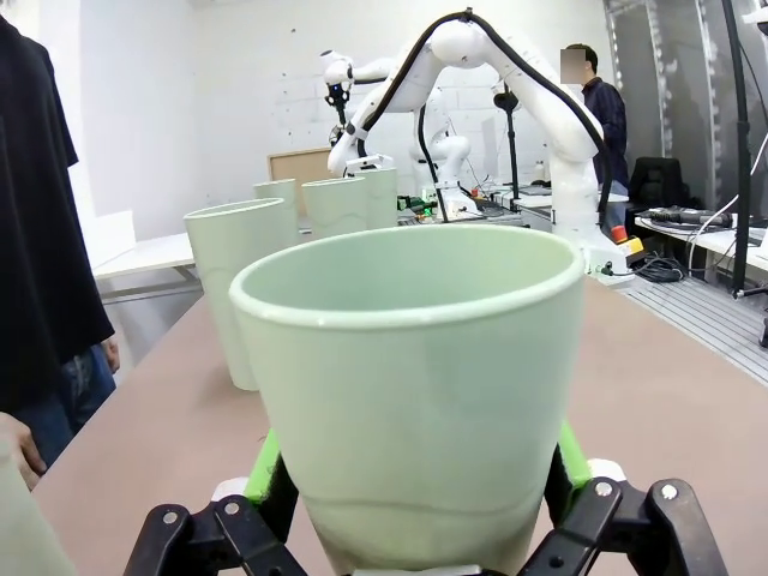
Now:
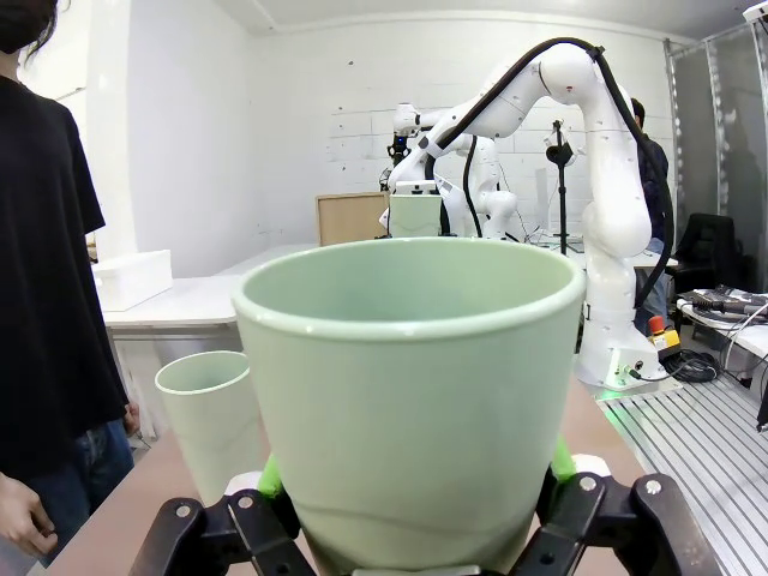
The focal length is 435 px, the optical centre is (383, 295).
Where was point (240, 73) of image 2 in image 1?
[184, 45]
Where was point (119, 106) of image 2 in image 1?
[72, 75]
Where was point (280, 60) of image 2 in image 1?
[223, 31]
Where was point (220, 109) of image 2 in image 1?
[166, 80]
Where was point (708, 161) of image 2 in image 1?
[651, 110]
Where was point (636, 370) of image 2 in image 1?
[607, 268]
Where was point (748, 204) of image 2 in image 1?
[692, 149]
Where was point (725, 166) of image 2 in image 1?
[668, 114]
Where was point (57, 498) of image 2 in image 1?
[44, 432]
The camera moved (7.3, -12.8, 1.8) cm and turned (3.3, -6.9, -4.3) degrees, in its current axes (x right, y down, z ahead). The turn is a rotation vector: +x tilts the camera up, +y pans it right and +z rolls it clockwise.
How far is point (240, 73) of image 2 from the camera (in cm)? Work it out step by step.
In image 1: (184, 45)
Lens distortion: too large to triangulate
Depth by eye ≈ 301.8 cm
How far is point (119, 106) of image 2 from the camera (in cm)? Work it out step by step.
In image 1: (72, 75)
Lens distortion: too large to triangulate
Depth by eye ≈ 161.4 cm
